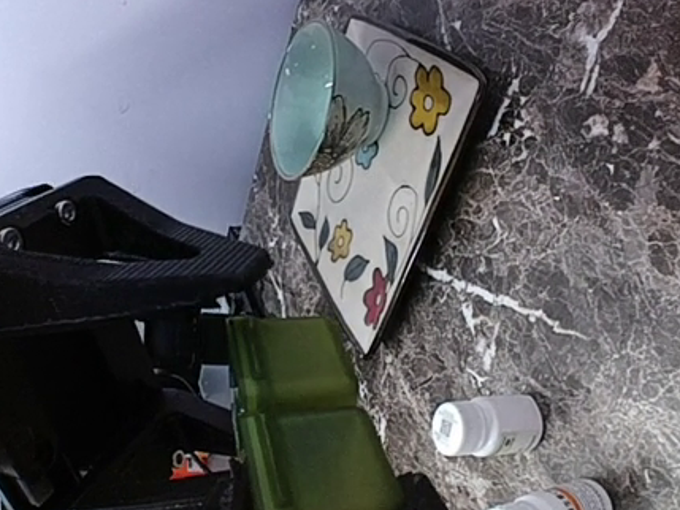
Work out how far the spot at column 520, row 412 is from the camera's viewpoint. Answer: It's roughly 24.6 cm from the lens.
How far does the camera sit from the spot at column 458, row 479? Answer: The camera is 30.0 cm from the spot at column 458, row 479.
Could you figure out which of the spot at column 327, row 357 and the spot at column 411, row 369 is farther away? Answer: The spot at column 411, row 369, it's more distant.
